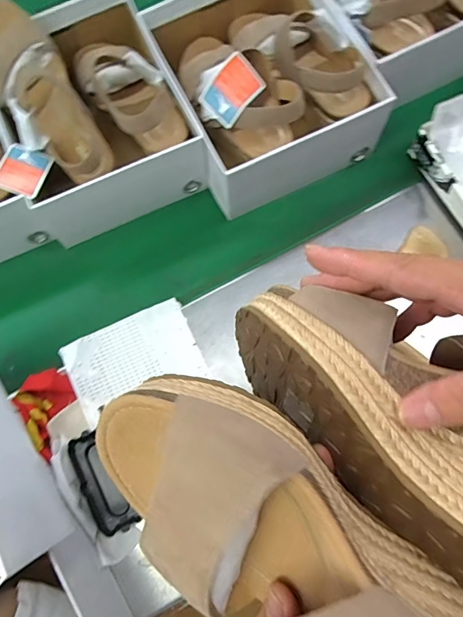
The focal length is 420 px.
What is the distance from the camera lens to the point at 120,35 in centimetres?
60.9

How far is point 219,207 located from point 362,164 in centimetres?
20.1

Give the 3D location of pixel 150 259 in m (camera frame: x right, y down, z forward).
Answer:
(-0.109, -0.066, 0.566)

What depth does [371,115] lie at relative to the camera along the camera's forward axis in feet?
1.67

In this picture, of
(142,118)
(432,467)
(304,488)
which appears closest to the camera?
(304,488)

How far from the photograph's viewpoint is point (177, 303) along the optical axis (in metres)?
0.53

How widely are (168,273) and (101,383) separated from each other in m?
0.17

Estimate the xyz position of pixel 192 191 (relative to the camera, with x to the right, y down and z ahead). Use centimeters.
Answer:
(-5.4, -15.8, 57.8)

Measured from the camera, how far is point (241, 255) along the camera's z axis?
0.57 meters

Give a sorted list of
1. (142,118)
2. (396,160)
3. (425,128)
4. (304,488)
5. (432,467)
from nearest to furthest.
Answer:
1. (304,488)
2. (432,467)
3. (142,118)
4. (425,128)
5. (396,160)

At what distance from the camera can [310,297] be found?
232 mm

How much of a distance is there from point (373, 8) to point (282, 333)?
0.51 meters

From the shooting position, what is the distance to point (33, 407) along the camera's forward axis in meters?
0.46

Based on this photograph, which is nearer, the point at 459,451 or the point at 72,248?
the point at 459,451

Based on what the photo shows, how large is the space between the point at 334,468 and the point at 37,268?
0.51m

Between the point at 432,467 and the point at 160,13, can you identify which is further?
the point at 160,13

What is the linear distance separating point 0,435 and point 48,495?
0.256 feet

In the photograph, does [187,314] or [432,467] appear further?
[187,314]

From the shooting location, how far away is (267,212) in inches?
22.62

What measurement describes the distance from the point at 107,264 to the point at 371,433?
0.46 metres

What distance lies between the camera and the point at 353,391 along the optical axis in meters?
0.20

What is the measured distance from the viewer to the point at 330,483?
0.20 m

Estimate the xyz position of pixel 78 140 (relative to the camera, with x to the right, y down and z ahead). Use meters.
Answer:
(-0.188, -0.206, 0.521)
